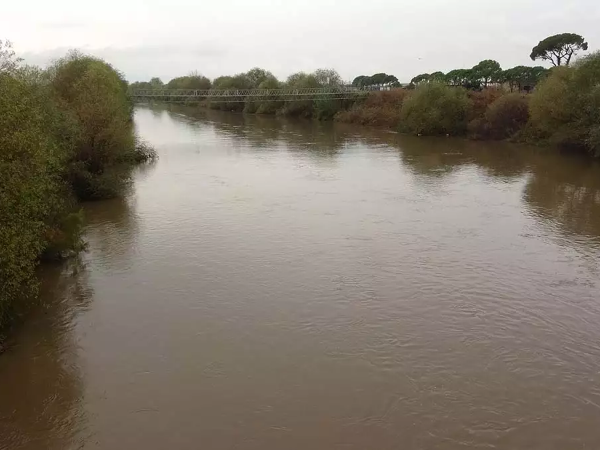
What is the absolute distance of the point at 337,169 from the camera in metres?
35.1

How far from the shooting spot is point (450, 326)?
42.6 feet

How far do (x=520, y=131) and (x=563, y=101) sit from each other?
21.9ft

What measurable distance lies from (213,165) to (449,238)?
68.8 ft

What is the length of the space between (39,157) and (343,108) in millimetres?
68129

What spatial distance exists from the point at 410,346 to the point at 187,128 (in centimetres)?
5881

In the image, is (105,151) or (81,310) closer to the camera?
(81,310)

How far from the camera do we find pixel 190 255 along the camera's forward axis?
1778cm

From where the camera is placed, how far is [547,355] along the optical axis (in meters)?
11.7

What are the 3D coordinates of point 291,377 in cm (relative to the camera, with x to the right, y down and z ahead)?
(-18, 304, 1095)

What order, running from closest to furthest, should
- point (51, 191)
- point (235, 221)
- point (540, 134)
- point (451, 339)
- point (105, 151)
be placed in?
point (451, 339), point (51, 191), point (235, 221), point (105, 151), point (540, 134)

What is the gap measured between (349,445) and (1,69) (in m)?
14.2

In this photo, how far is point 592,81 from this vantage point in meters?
39.3

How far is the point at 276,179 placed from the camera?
3091cm

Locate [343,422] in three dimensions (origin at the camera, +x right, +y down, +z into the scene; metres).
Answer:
(0.75, 3.44, 9.57)

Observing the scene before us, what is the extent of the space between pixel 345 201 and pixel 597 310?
13.3 meters

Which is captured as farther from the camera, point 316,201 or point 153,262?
point 316,201

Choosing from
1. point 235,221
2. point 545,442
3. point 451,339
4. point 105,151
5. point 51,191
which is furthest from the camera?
point 105,151

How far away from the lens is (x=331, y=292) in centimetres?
1498

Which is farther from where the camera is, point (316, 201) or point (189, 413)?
point (316, 201)

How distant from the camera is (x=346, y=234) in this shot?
66.3 feet

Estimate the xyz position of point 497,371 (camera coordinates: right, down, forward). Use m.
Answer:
(4.00, 2.96, 11.17)

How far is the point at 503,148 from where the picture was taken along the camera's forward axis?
147 ft
